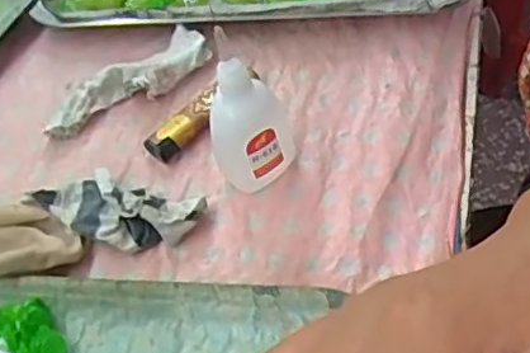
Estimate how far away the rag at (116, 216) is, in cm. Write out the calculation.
Edge pixels: (28, 193), (185, 235)
Real span ~ 8.8 cm
Apparent span = sqrt((185 - 28)**2 + (235 - 193)**2) = 163 px
Focal length ~ 710 px
Distance from the camera = focal length * real span / apparent span = 710 * 8.8 / 163 = 38.3 cm
